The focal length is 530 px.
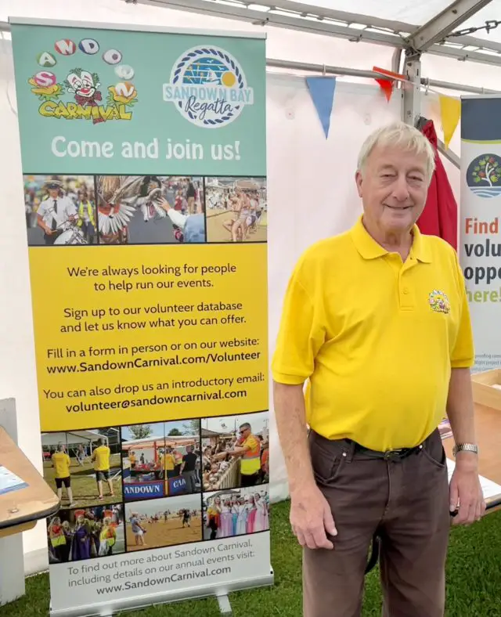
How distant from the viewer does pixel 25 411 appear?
7.08ft

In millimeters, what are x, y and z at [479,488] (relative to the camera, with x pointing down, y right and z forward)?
(450, 571, 1322)

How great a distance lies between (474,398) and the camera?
2119mm

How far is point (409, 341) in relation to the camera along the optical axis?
1152 millimetres

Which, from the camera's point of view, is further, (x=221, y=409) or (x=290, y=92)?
(x=290, y=92)

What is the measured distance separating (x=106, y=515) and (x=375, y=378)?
122 centimetres

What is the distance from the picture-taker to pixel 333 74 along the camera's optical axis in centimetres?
253

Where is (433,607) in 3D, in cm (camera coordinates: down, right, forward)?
(74, 45, 131)

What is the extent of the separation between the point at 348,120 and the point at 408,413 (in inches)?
75.1

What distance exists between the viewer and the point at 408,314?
45.3 inches

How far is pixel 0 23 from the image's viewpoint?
1.83m

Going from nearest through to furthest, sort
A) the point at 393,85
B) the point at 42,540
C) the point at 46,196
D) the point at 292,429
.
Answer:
the point at 292,429
the point at 46,196
the point at 42,540
the point at 393,85

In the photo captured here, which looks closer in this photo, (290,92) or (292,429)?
(292,429)

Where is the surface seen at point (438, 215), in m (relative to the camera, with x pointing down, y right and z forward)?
(-0.49, 0.99, 2.79)

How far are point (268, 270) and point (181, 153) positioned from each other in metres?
0.94

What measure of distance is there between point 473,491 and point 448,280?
53 centimetres

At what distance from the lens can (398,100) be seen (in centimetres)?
277

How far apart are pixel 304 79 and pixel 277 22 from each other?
0.28m

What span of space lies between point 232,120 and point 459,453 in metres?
1.25

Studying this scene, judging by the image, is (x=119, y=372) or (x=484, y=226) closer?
(x=119, y=372)

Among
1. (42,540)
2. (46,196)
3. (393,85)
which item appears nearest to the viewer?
(46,196)

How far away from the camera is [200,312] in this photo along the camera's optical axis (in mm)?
1853

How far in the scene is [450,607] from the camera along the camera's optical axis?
201 cm
